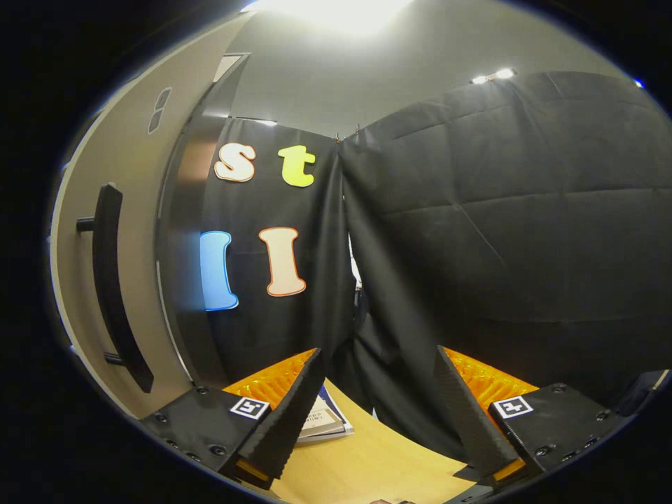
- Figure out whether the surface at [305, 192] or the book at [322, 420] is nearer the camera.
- the book at [322, 420]
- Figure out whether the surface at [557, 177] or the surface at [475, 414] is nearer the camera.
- the surface at [475, 414]
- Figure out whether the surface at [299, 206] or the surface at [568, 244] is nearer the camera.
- the surface at [568, 244]
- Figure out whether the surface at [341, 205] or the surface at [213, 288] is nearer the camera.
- the surface at [213, 288]
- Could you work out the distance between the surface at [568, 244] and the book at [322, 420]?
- 31.0 inches
